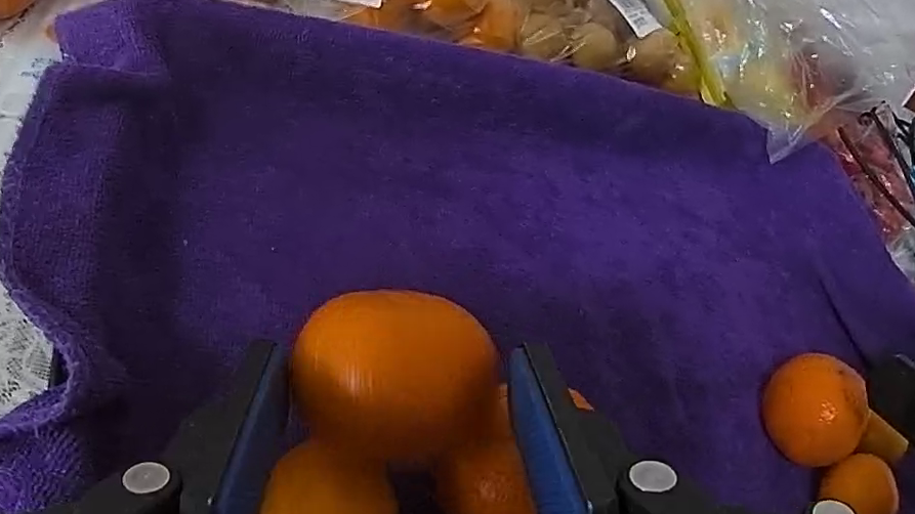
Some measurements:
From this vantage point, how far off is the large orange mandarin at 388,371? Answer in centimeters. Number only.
9.8

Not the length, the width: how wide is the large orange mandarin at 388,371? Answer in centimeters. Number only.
3.5

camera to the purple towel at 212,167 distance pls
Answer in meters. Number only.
0.189

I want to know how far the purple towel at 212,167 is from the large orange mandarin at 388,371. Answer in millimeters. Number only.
113

